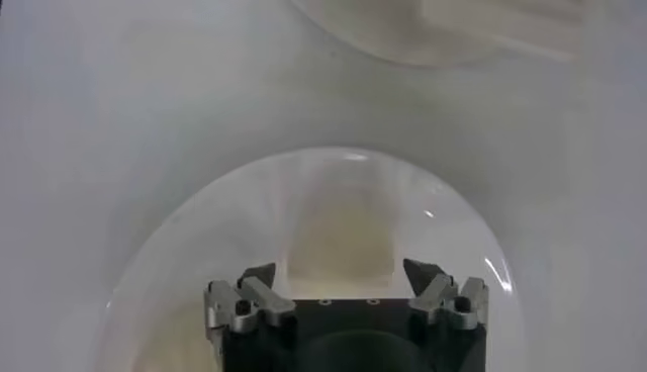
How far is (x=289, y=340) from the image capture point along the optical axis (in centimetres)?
14.0

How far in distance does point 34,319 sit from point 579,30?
491 millimetres

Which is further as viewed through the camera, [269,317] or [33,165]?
[33,165]

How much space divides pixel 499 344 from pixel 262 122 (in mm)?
257

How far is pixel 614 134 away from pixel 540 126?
0.084 m

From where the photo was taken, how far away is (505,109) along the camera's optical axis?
0.288 m

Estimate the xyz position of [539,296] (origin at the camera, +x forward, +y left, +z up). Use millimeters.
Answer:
(298, -193, -94)

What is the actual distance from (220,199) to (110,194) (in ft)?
0.249

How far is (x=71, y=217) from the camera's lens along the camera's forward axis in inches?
8.60

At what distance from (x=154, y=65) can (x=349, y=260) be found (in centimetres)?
19.7

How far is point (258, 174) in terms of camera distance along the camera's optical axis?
22.0cm

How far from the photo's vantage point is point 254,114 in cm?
24.3

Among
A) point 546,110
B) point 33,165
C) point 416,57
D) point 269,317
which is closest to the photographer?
point 269,317

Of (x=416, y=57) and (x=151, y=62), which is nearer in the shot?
(x=151, y=62)

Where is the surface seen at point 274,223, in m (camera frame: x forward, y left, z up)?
(0.239, 0.037, -0.023)

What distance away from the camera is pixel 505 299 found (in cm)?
26.1

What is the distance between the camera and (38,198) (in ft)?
0.704

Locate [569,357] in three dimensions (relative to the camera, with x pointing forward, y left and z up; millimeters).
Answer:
(306, -226, -153)

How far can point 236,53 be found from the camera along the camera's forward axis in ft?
0.786

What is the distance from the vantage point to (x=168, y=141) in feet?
0.757

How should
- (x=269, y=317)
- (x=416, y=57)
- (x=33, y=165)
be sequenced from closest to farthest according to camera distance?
(x=269, y=317) → (x=33, y=165) → (x=416, y=57)

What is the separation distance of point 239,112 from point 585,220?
32.4 centimetres

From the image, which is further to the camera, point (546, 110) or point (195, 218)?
point (546, 110)
